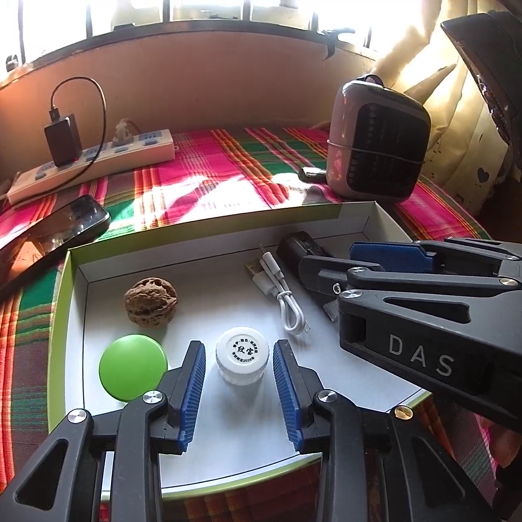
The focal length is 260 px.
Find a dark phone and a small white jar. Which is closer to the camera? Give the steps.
Dark phone: at (38, 249), depth ≈ 17.8 cm
Small white jar: at (242, 359), depth ≈ 12.0 cm
Compare the depths: 12.0 < 17.8
Closer: small white jar
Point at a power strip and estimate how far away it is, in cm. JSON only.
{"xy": [97, 168], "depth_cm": 26.9}
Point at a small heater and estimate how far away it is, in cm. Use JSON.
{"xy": [377, 139], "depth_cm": 19.2}
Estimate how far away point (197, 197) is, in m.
0.234
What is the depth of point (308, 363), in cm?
13.8
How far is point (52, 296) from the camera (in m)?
0.160
